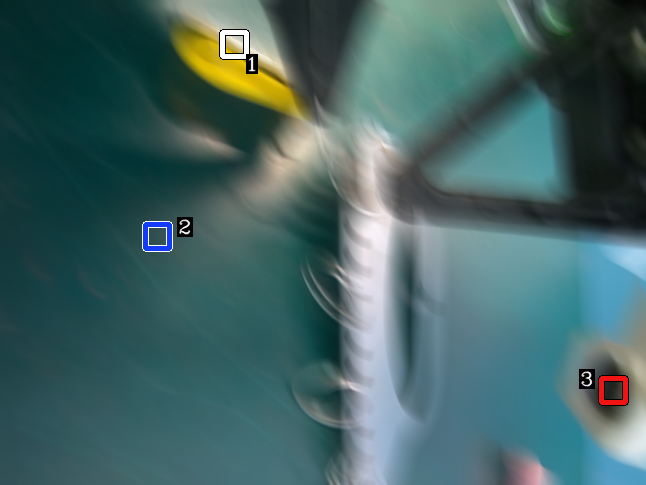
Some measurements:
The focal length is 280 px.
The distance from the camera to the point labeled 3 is 0.089 m.
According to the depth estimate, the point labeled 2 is 0.082 m from the camera.
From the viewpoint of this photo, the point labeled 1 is 0.102 m away.
